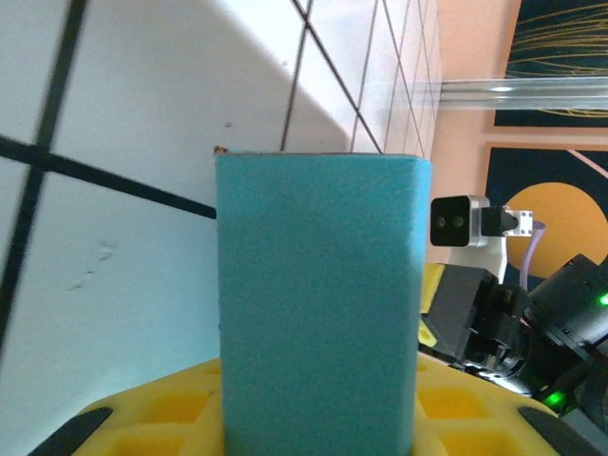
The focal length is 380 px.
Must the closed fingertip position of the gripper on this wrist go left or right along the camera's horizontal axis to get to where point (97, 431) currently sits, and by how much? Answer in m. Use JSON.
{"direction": "left", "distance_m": 0.033}

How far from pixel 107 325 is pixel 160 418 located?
0.039 meters

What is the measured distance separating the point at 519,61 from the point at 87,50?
0.751 m

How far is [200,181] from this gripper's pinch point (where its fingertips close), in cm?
6.7

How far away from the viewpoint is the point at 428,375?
0.074 meters

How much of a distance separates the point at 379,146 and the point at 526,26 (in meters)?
0.417

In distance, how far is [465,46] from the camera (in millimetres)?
632

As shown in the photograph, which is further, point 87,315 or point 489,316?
point 489,316

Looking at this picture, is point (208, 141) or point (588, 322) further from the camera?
point (588, 322)

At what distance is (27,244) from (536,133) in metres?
0.830

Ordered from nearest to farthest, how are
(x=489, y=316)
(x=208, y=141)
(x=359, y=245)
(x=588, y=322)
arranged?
(x=359, y=245) → (x=208, y=141) → (x=489, y=316) → (x=588, y=322)

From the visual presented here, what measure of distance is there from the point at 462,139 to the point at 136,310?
77.5 cm

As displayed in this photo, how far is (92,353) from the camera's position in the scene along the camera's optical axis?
93 millimetres

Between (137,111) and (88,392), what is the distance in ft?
0.238

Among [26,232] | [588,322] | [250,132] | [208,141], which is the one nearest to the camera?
[26,232]

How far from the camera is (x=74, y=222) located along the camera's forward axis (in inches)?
3.33

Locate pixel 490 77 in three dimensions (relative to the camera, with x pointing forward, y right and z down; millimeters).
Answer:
(710, 359, -291)

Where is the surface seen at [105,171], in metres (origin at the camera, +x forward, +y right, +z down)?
(0.090, -0.047, -0.014)

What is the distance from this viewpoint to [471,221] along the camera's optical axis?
29.1cm

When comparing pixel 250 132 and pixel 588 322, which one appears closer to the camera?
pixel 250 132

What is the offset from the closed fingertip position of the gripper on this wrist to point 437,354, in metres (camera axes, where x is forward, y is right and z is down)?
(0.165, 0.092, 0.052)

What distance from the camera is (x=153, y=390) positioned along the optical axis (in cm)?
6.9

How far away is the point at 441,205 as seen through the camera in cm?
31.1

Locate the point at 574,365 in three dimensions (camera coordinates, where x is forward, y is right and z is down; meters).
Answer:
(0.286, 0.209, 0.104)

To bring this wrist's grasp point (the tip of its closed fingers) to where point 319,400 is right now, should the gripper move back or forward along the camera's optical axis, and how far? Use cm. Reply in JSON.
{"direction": "back", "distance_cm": 3.8}

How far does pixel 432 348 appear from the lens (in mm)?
246

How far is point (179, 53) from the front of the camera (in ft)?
0.349
